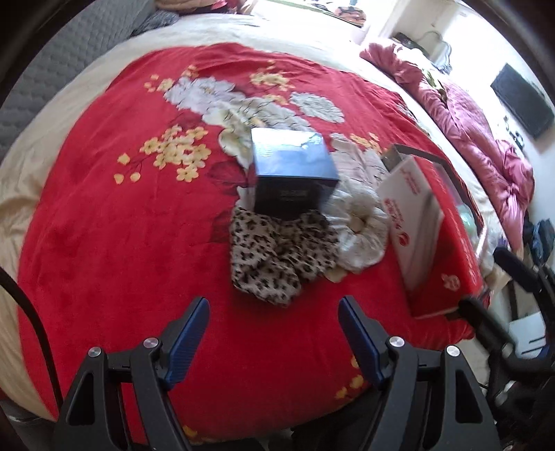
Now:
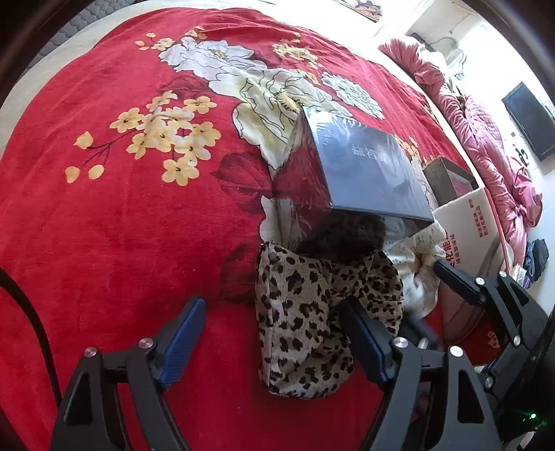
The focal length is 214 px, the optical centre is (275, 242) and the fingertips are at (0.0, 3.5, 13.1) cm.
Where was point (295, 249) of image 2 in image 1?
[254, 210]
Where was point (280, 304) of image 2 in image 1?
[241, 235]
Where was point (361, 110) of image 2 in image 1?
[321, 119]
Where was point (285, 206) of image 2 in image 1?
[250, 189]
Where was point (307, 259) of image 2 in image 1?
[260, 214]
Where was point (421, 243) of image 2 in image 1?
[356, 207]
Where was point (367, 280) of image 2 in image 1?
[305, 229]
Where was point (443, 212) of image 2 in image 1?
[384, 184]
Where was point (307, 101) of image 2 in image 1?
[273, 120]
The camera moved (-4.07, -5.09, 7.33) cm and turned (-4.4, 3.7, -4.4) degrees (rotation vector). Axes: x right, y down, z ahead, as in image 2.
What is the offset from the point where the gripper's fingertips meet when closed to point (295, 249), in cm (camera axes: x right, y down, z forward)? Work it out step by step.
Same point in image 1: (254, 210)
Lens distortion: small
Without the rotation = (254, 210) rotated by (4.4, -3.7, 4.4) degrees = (243, 191)
Shift in y = 191 - 249 = -58 px
Pixels from centre = 191 - 242 = -51 px
Depth = (focal length * move down - pixels from centre * move ahead) / shift = (214 * (-5.09) - (-51) * 7.33) / (-58) = (-1089.26 - (-373.83)) / (-58) = -715.43 / (-58) = 12.3 cm
Right of the camera = (x - centre x) * depth / focal length = (295 - 275) * 12.3 / 214 = 1.1 cm
Down from the camera = (y - centre y) * depth / focal length = (249 - 242) * 12.3 / 214 = 0.4 cm
From the fingertips = (right, down, depth) - fingertips = (1.1, 0.4, 12.3) - (0.0, 3.5, 13.1) = (1.1, -3.1, -0.8) cm
If I closed now, would that point be between the fingertips? no
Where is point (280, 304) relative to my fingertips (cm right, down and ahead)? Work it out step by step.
Same point in image 1: (241, 235)
Lens distortion: small
Without the rotation = (241, 235) rotated by (4.4, -3.7, 4.4) degrees = (228, 215)
Shift in y = 215 - 304 = -89 px
Pixels from centre = 215 - 242 = -27 px
Depth = (focal length * move down - pixels from centre * move ahead) / shift = (214 * (-5.09) - (-27) * 7.33) / (-89) = (-1089.26 - (-197.91)) / (-89) = -891.35 / (-89) = 10.0 cm
Right of the camera = (x - centre x) * depth / focal length = (280 - 275) * 10.0 / 214 = 0.2 cm
Down from the camera = (y - centre y) * depth / focal length = (304 - 242) * 10.0 / 214 = 2.9 cm
From the fingertips = (right, down, depth) - fingertips = (0.2, 2.9, 10.0) - (0.0, 3.5, 13.1) = (0.2, -0.6, -3.1) cm
If I closed now, would that point be between the fingertips? maybe
